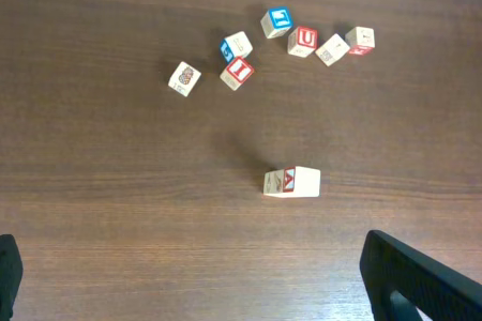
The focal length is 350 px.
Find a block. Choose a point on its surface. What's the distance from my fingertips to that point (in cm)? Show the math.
Where the fingertips would meet: pixel (190, 252), depth ≈ 9.5 cm
Block: pixel (294, 182), depth ≈ 39.2 cm
Forward = object depth - fingertip depth = 39.2 - 9.5 = 29.7 cm
Right of the fingertips ≈ 11.4 cm
Down from the fingertips ≈ 2.6 cm
Straight-line distance = √(forward² + right² + down²) = √(29.7² + 11.4² + 2.6²) = 31.9 cm
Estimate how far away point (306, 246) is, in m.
0.47
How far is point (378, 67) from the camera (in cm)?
55.2
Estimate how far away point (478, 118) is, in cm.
56.9
